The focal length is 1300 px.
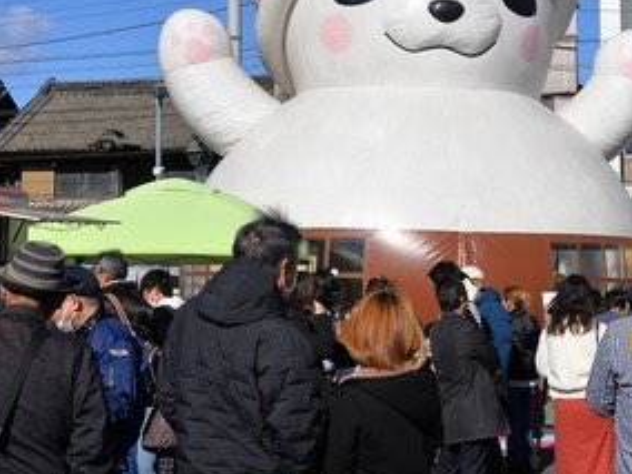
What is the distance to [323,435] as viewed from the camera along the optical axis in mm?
4340

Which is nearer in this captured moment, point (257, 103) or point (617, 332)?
point (617, 332)

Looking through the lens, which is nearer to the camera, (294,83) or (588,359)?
(588,359)

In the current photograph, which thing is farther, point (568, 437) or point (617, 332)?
point (568, 437)

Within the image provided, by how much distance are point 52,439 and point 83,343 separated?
337 mm

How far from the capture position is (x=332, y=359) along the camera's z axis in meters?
8.61

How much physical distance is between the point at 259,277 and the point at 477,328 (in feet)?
13.0

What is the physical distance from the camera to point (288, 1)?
15195mm

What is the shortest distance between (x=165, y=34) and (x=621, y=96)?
222 inches

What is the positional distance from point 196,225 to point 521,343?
2.83m

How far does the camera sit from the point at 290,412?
4301mm

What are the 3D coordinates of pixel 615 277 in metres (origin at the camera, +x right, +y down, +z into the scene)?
(3.42, 0.47, 14.65)

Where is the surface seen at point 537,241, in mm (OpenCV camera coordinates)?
(2412, 53, 14031)

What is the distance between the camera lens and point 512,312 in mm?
11162

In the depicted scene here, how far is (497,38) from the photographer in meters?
14.8

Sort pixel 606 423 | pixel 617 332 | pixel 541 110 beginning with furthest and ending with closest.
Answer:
pixel 541 110
pixel 606 423
pixel 617 332

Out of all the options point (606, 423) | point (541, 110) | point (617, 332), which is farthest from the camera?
point (541, 110)

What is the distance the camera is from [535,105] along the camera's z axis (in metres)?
15.4

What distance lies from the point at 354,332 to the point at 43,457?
1.07 m

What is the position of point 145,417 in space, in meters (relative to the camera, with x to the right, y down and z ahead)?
(-1.07, 1.14, 8.44)

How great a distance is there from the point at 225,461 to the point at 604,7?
3365cm

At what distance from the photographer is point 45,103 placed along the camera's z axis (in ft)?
123

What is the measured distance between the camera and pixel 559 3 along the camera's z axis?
15.8m
